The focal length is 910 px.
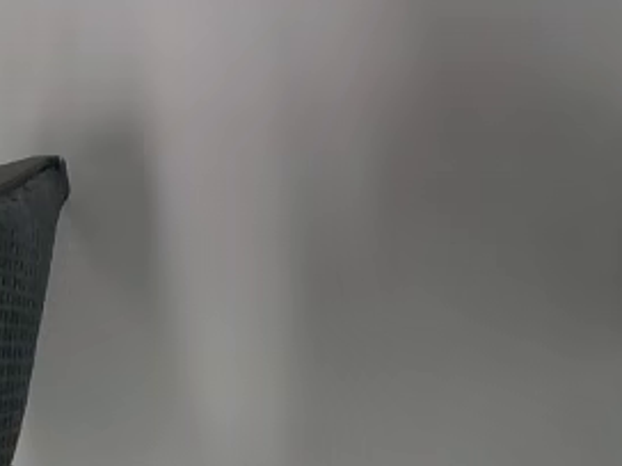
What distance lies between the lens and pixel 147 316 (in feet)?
0.357

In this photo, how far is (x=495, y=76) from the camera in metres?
0.107

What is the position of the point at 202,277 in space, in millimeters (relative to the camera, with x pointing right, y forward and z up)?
(-13, 109, -5)

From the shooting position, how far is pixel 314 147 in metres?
0.108

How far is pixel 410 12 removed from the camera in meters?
0.107

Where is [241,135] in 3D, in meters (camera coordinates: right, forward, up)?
(-0.008, 0.109, 0.012)

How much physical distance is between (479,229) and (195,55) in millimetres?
40

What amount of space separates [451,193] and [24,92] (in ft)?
0.176

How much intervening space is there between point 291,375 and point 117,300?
2.2 cm

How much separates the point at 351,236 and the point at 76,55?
0.132 ft

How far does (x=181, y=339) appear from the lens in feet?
0.356

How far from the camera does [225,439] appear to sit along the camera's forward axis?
0.107 metres

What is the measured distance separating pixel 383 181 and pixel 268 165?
1.4cm

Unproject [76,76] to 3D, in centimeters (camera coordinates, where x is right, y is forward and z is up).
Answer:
(-2.9, 11.0, 1.9)

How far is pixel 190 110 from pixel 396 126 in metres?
0.025

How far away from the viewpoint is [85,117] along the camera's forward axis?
11.0 centimetres

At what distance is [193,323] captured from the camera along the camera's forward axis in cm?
10.9

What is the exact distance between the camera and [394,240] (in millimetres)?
108
